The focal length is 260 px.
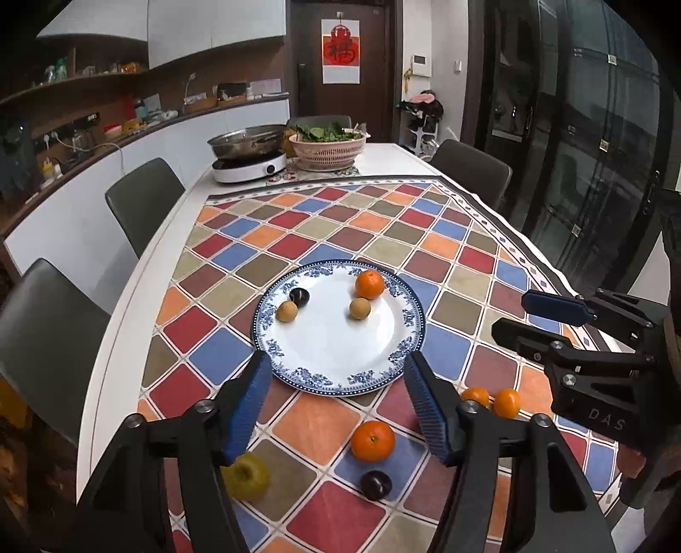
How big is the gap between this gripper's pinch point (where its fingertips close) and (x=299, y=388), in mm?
145

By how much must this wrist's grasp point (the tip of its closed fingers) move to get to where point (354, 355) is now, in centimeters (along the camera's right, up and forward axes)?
(2.0, -4.2, 16.4)

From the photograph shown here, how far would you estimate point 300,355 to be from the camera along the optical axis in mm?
292

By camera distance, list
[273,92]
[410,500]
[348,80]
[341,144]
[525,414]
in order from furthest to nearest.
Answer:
1. [348,80]
2. [273,92]
3. [341,144]
4. [525,414]
5. [410,500]

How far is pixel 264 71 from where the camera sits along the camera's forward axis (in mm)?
1433

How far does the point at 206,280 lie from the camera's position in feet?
1.305

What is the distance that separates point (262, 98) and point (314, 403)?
197.6 cm

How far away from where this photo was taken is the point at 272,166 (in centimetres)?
69.3

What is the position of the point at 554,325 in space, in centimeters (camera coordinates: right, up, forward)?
(35.0, -5.9, 31.2)

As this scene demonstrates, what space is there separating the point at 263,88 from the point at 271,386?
212.5 cm

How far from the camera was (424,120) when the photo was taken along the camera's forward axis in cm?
169.4

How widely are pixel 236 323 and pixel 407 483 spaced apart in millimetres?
281

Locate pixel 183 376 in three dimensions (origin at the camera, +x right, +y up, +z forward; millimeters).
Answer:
(-191, -108, 270)

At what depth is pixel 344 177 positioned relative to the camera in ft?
2.344

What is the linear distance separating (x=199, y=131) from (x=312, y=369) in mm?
1949

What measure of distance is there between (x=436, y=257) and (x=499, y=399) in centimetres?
27.1

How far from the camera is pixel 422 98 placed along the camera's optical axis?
5.462 feet

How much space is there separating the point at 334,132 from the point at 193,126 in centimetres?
135.0

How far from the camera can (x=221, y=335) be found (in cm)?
31.8

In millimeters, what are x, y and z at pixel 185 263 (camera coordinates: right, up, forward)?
(-287, 49, 434)

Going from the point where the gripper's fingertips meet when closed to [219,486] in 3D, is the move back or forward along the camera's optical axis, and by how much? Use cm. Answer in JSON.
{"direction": "back", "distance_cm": 8.3}

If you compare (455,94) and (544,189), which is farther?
(455,94)

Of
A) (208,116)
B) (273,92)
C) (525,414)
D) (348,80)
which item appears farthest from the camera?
(348,80)

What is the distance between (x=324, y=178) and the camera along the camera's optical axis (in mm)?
718

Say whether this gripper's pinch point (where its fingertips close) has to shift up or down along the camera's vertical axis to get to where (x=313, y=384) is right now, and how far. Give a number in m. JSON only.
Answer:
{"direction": "down", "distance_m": 0.064}

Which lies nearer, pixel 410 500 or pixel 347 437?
pixel 410 500
